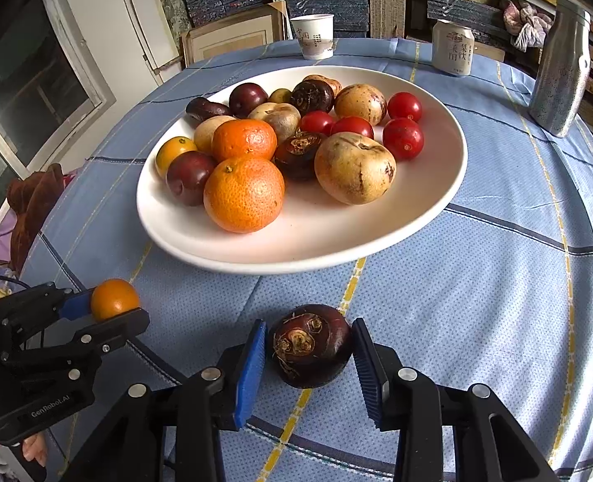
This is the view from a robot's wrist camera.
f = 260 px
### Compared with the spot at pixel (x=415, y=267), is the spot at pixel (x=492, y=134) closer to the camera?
no

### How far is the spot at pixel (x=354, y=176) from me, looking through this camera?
125 mm

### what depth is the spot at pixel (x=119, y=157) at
304 mm

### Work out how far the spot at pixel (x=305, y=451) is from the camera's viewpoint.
93 mm

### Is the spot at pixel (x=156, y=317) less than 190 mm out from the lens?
yes

